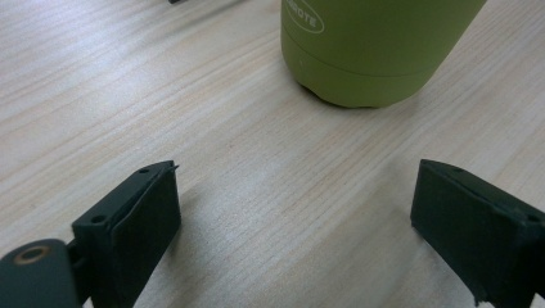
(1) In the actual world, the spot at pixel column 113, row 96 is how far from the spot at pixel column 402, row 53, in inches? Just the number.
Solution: 4.8
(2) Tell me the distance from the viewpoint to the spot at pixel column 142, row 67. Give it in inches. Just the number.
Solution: 5.4
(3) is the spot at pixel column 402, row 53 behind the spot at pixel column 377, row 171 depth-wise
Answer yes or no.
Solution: No
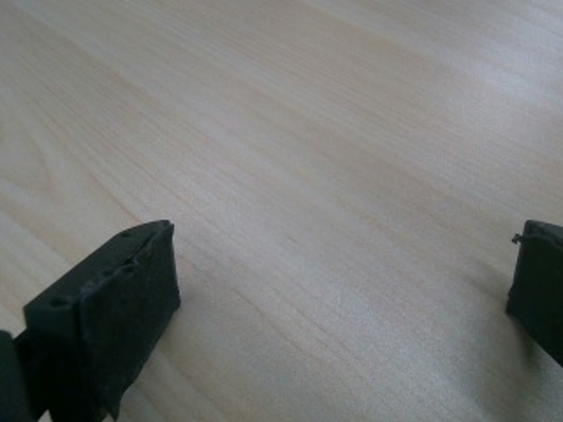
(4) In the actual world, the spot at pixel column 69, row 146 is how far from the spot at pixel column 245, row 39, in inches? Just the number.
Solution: 3.1
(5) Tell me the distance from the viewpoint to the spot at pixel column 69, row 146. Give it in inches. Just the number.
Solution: 5.2
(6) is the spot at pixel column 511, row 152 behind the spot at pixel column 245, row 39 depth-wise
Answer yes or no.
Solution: No
